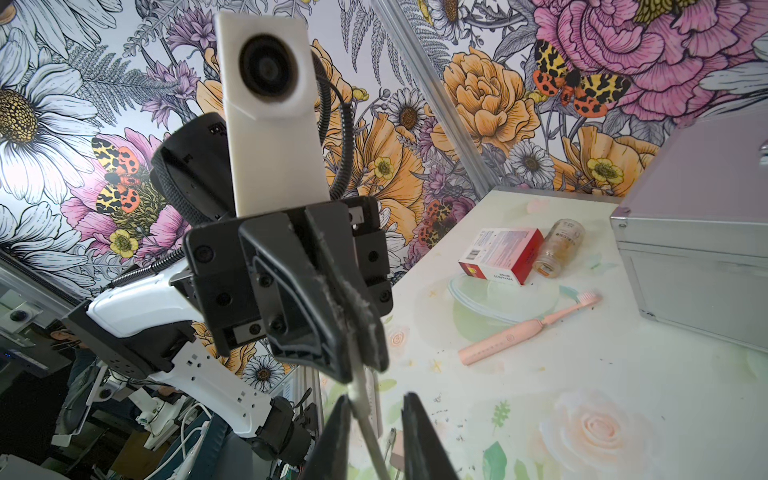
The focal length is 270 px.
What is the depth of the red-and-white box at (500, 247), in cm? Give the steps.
True size: about 10.6 cm
Edges: (495, 280), (504, 228)
Size in the image = sqrt((504 - 495)^2 + (280 - 228)^2) = 53 px
Depth = focal length * true size / size in the image = 270 * 10.6 / 53 = 54.0 cm
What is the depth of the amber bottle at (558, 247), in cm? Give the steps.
True size: about 6.2 cm
Edges: (544, 240), (574, 256)
Size in the image = sqrt((574 - 544)^2 + (256 - 240)^2) = 34 px
Depth = focal length * true size / size in the image = 270 * 6.2 / 34 = 49.2 cm
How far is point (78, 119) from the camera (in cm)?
57.2
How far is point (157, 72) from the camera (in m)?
0.584
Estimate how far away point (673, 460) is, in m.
0.257
